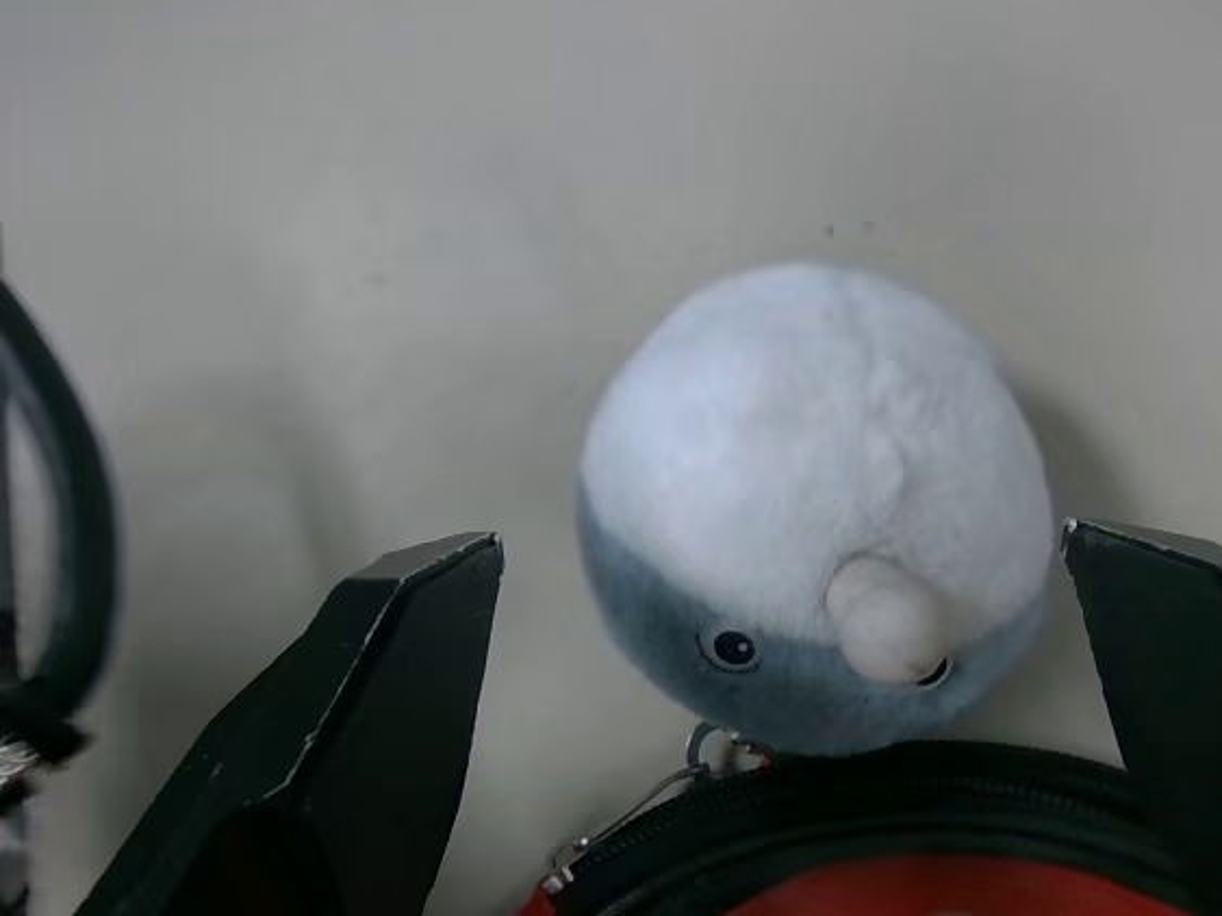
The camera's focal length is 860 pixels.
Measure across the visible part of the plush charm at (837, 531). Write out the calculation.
Actual size ≈ 7.7 cm
Edges: (636, 352), (1000, 676)
Apparent size = √((1000 − 636)² + (676 − 352)²) = 487 px
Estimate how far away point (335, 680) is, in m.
0.067
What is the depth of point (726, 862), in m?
0.153
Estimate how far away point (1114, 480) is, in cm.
17.6
